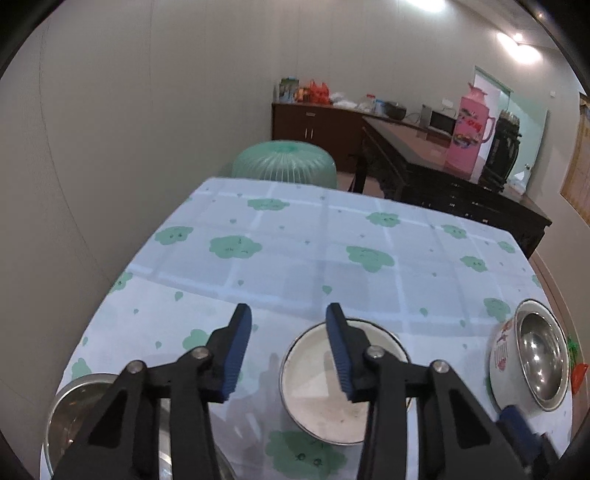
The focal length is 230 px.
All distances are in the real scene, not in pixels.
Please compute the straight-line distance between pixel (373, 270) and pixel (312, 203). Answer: approx 172 mm
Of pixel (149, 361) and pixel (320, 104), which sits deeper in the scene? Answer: My answer is pixel (320, 104).
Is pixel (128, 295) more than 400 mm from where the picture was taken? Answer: Nope
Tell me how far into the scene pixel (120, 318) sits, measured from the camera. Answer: Pixel (120, 318) sits about 204 mm away.
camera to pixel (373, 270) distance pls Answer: Somewhere near 279 mm.
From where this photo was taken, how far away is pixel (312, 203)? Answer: Roughly 392 mm.
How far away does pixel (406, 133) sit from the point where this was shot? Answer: Pixel (406, 133) sits about 966 mm away.
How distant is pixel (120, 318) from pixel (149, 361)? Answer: Estimated: 74 mm.
